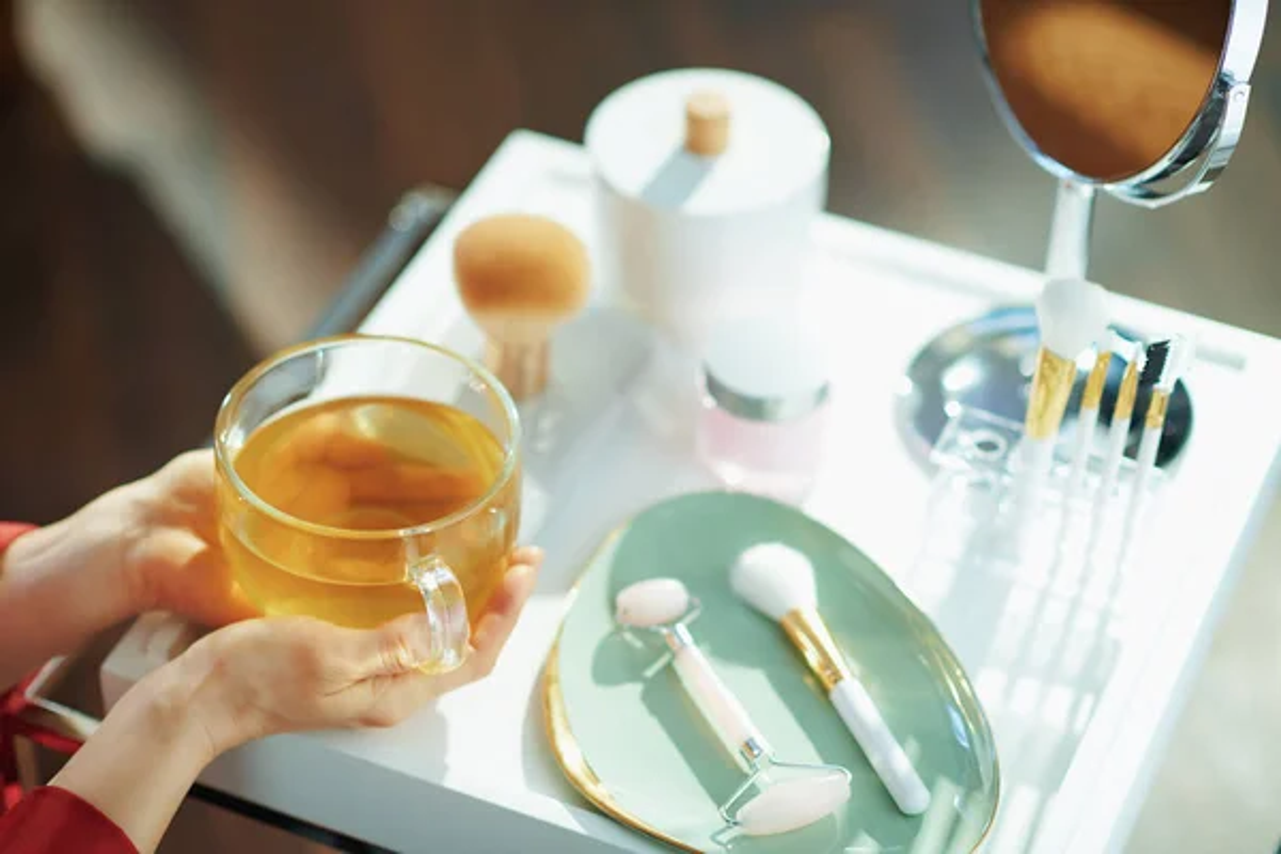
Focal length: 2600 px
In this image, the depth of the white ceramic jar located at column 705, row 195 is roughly 110.3 cm.
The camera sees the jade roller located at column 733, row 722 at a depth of 95.4 cm.
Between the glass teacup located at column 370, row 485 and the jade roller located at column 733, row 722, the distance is 16.4 cm.
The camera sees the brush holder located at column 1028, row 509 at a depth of 104.8 cm.
